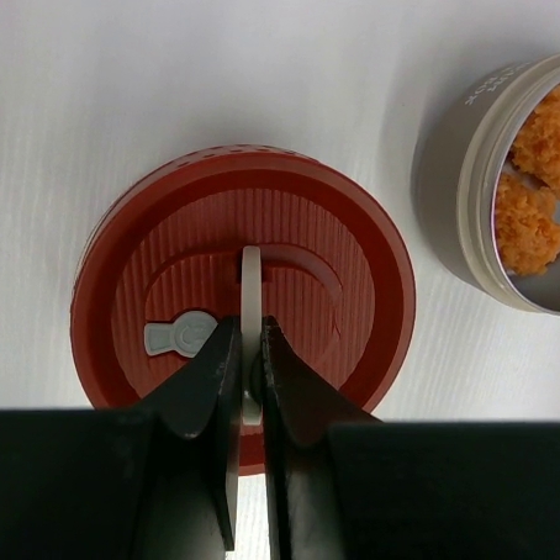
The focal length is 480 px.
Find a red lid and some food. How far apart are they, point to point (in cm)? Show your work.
Red lid: pixel (163, 252), depth ≈ 14.8 cm
Food: pixel (531, 239), depth ≈ 21.2 cm
Gap in the image plane ≈ 15.2 cm
Depth gap = 21.2 − 14.8 = 6.4 cm
Distance = √(gap in the image plane² + depth gap²) = √(15.2² + 6.4²) = 16.5 cm
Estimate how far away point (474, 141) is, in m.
0.194
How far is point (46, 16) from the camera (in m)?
0.186
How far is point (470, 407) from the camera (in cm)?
28.5
